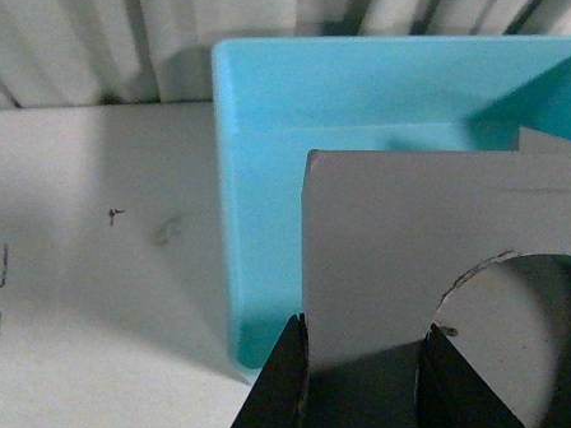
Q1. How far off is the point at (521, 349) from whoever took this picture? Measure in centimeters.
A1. 10.5

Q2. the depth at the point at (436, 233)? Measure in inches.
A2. 3.6

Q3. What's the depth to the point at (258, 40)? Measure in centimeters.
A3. 37.1

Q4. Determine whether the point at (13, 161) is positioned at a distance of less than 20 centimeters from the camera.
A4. No

